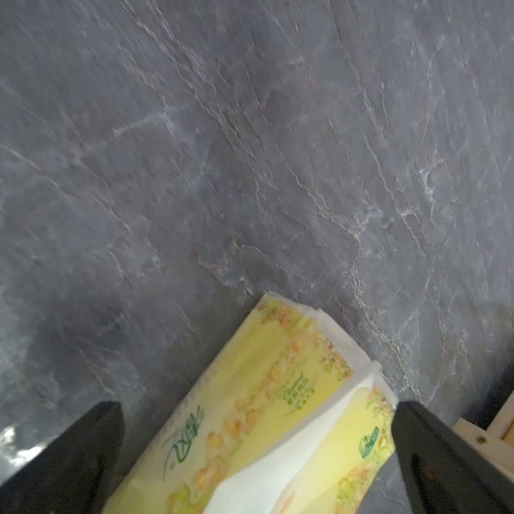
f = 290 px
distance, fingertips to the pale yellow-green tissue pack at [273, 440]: 1.3 cm
